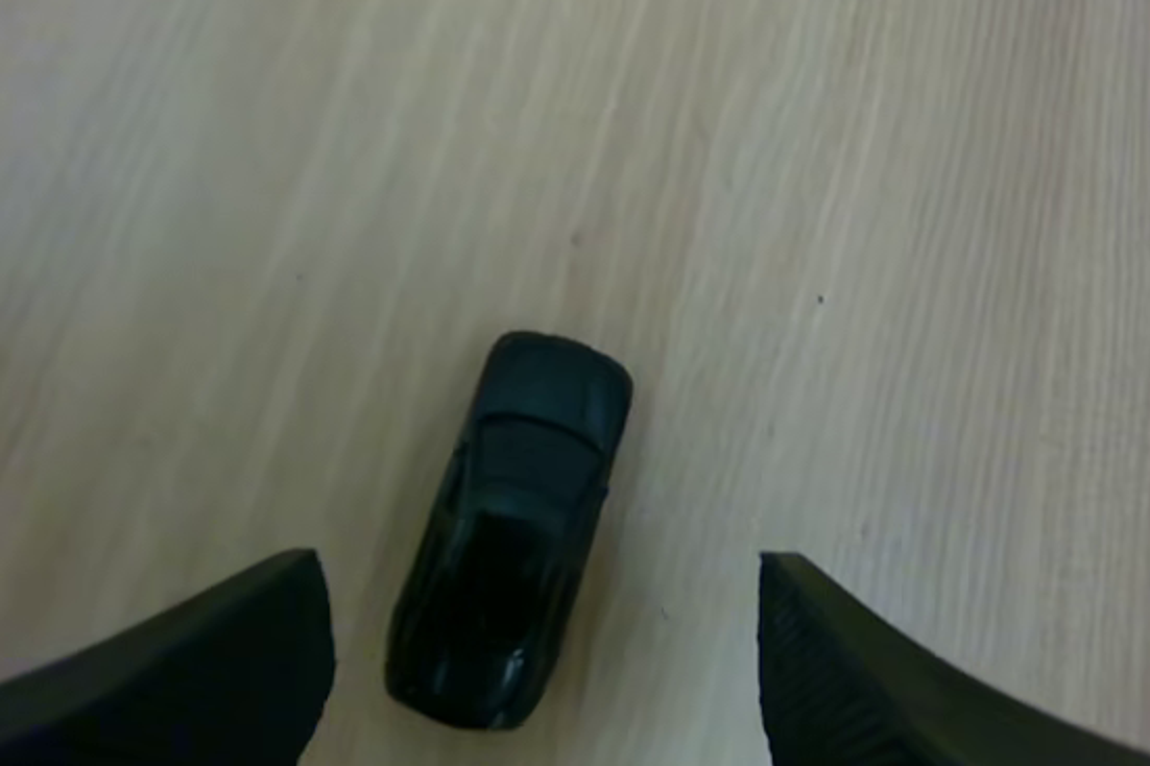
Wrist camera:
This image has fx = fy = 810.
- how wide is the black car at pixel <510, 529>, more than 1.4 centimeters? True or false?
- true
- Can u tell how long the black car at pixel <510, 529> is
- 7 centimeters
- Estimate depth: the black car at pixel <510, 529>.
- 13 centimeters
